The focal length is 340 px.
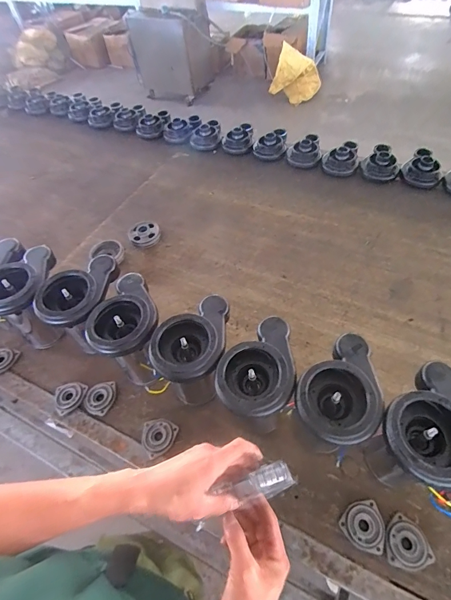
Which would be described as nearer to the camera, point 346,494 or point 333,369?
point 333,369

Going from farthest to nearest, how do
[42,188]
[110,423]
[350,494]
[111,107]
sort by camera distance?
[111,107], [42,188], [110,423], [350,494]

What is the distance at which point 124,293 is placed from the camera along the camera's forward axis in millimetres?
653

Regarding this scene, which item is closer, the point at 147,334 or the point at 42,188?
the point at 147,334

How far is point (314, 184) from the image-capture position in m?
1.110

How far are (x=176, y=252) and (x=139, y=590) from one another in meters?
0.724

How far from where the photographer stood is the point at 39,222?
1.090 metres

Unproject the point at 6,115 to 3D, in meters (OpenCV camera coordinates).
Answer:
(-1.072, -0.912, 1.659)

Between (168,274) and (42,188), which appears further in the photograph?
(42,188)

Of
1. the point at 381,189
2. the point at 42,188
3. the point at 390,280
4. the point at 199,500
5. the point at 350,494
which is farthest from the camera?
the point at 42,188

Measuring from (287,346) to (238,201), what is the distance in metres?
0.654

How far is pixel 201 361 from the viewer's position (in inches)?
21.87

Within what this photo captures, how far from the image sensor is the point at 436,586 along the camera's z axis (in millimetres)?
513

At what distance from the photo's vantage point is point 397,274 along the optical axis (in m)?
0.848

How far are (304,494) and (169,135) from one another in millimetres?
1282

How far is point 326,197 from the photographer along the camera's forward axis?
1.066 m

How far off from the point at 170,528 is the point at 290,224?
0.784 metres

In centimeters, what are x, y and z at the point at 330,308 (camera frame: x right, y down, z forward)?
(25.6, 1.9, 80.7)

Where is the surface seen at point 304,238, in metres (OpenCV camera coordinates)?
(0.233, -0.180, 0.960)

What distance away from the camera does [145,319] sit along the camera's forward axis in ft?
2.018

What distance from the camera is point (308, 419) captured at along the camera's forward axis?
1.598 ft

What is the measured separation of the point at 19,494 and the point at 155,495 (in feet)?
0.477

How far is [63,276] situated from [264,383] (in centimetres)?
45.2
